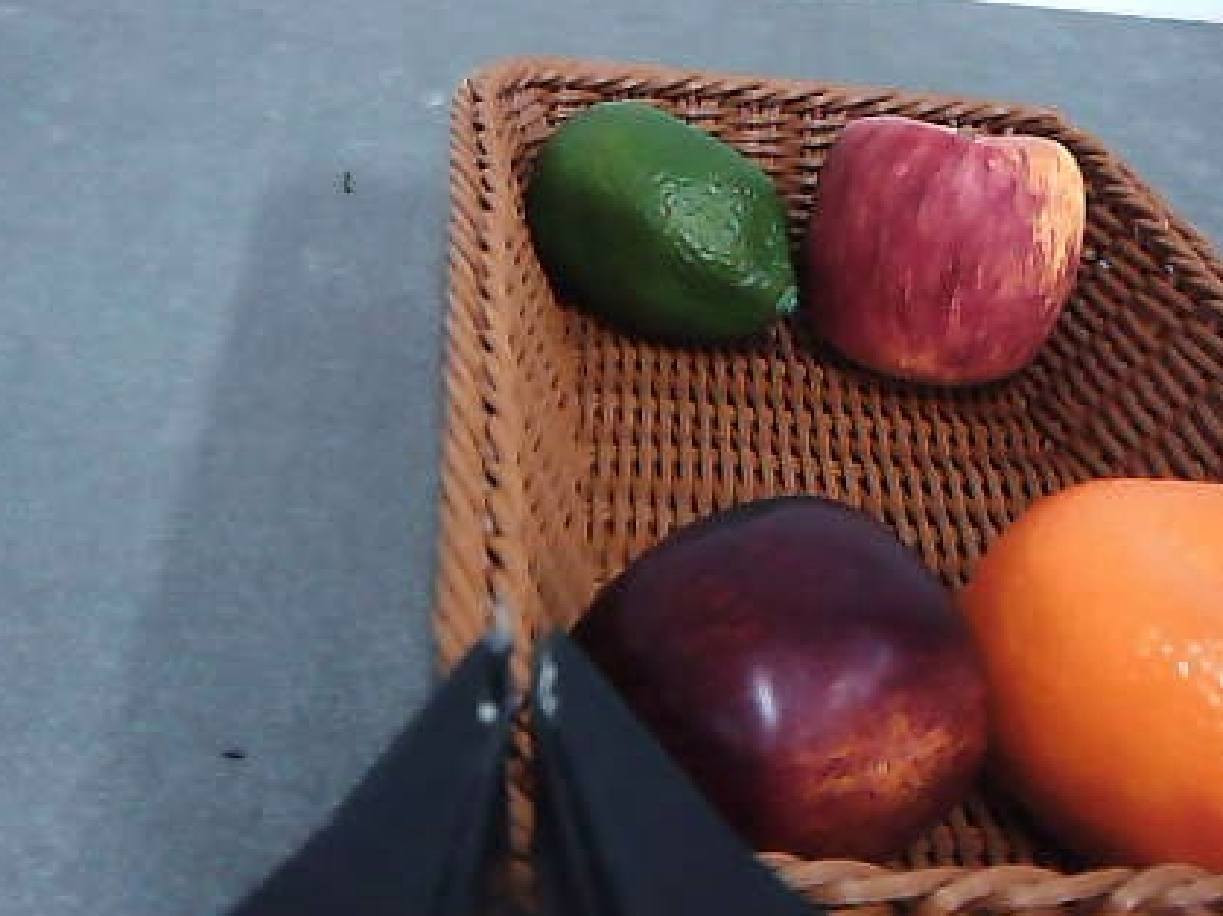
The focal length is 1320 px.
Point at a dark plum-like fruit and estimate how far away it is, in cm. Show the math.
Location: (804, 669)
Edge pixels: (688, 528), (933, 821)
Size in pixels = √((933 - 688)² + (821 - 528)²) = 382 px
True size ≈ 5.8 cm
Distance = focal length · true size / size in pixels = 1320 · 5.8 / 382 = 20.0 cm
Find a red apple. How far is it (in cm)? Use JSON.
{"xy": [941, 243], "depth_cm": 33.2}
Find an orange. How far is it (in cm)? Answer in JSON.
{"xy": [1198, 669], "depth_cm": 20.8}
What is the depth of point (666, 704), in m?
0.202
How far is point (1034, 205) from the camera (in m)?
0.334
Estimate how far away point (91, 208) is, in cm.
42.8
